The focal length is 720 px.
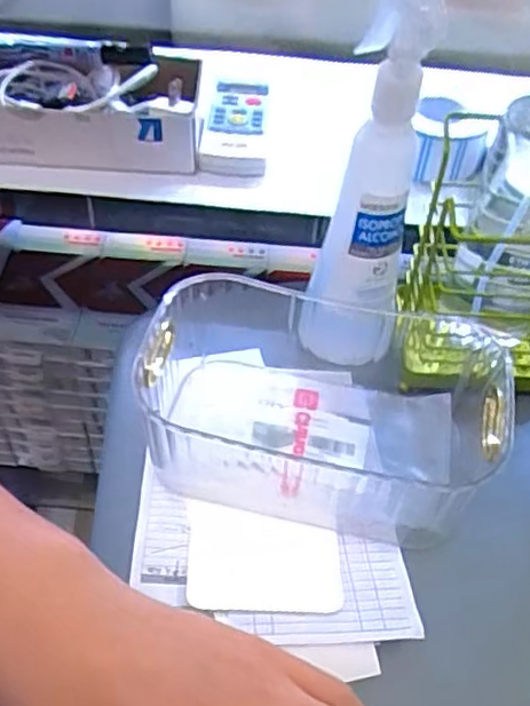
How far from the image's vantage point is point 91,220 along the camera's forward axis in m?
0.912

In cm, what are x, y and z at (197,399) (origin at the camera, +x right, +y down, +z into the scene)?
(-4.6, 3.3, 48.9)

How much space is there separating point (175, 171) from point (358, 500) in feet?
0.996

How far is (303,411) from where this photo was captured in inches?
19.17

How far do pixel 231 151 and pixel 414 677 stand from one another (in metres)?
0.412

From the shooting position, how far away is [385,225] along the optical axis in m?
0.456

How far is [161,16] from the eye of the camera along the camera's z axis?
976 millimetres

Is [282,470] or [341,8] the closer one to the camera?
[282,470]

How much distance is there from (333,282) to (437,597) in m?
0.216

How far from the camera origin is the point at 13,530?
26.3 centimetres

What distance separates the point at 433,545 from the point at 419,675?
3.11 inches

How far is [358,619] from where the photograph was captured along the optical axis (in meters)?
0.377

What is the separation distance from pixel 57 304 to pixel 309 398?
427 millimetres

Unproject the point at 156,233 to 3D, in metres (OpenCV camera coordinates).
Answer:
(-0.137, -0.147, 0.920)

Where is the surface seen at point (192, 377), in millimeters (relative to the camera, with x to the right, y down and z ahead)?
(-50, 17, 498)

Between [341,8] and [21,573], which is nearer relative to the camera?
[21,573]

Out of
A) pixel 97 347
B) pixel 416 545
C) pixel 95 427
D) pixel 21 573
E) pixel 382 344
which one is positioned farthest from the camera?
pixel 95 427

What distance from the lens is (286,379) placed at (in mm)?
507

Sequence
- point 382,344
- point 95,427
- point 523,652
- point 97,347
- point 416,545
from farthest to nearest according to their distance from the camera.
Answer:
point 95,427, point 97,347, point 382,344, point 416,545, point 523,652

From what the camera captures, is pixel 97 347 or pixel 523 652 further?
pixel 97 347

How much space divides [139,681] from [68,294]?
0.660 meters

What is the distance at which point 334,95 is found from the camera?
0.794 metres

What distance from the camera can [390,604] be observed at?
1.266 ft
